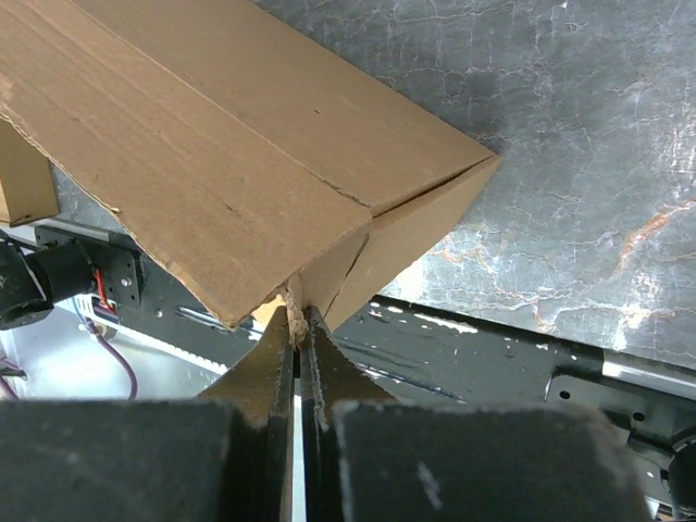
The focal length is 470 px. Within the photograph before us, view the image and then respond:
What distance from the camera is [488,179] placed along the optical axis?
303 millimetres

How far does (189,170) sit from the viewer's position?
0.13m

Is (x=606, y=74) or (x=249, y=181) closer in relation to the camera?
(x=249, y=181)

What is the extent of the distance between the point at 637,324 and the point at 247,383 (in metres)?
0.28

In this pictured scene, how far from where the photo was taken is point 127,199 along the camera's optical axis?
0.386 ft

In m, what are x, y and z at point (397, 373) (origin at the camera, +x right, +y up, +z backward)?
(0.039, -0.090, -0.382)

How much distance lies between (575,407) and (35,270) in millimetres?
510

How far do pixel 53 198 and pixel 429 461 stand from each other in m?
0.63

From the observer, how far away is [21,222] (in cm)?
50.9

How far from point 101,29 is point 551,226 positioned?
10.24 inches

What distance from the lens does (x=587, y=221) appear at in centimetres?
28.7

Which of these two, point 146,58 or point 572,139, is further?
point 572,139

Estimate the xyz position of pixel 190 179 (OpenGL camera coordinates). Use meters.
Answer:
(-0.044, 0.022, -0.127)

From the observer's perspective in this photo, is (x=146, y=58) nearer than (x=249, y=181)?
No

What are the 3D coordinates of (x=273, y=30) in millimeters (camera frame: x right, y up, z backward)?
(-46, 142, -286)

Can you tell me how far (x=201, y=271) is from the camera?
0.11 meters

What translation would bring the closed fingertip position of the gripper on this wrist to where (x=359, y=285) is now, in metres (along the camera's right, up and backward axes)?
(0.020, 0.009, -0.019)

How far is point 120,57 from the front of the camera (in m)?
0.16

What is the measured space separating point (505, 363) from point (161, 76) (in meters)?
0.28

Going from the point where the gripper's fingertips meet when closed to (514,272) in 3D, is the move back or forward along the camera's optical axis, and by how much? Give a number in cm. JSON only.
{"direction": "forward", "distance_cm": 16.7}

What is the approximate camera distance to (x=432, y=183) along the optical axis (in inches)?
7.19

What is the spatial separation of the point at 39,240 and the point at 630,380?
2.098ft

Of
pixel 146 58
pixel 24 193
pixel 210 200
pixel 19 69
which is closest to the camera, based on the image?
pixel 210 200

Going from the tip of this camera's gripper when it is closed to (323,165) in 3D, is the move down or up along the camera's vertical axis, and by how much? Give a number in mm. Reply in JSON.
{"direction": "up", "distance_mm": 47}

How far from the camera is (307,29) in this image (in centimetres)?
33.2

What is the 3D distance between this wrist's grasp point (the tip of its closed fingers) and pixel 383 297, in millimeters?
225

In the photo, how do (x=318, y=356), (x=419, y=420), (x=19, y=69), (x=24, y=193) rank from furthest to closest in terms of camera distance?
(x=24, y=193) → (x=19, y=69) → (x=318, y=356) → (x=419, y=420)
